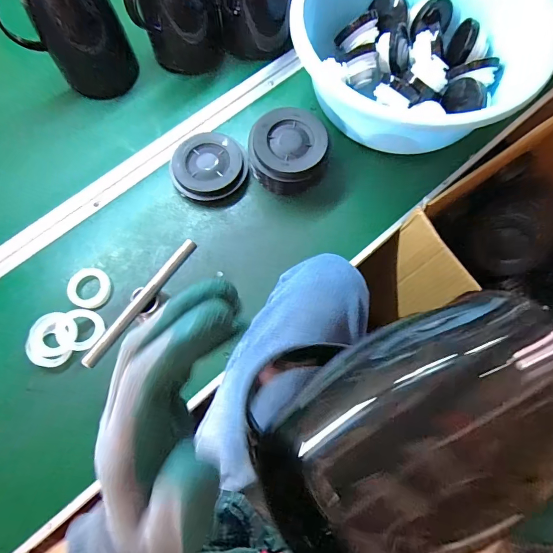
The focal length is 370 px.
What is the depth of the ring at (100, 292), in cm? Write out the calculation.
Edge pixels: (66, 289), (111, 289)
Actual size: about 6.5 cm
Size in pixels = 111 - 66 = 45 px
Depth = focal length * actual size / size in pixels = 370 * 6.5 / 45 = 53.4 cm
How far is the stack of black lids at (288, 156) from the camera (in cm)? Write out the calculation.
Edge pixels: (288, 106), (288, 195)
Actual size: about 13.7 cm
Size in pixels = 195 - 106 = 89 px
Depth = focal length * actual size / size in pixels = 370 * 13.7 / 89 = 57.0 cm
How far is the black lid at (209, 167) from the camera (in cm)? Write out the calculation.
Edge pixels: (170, 167), (248, 167)
Actual size: about 12.4 cm
Size in pixels = 248 - 170 = 78 px
Depth = focal length * actual size / size in pixels = 370 * 12.4 / 78 = 58.8 cm
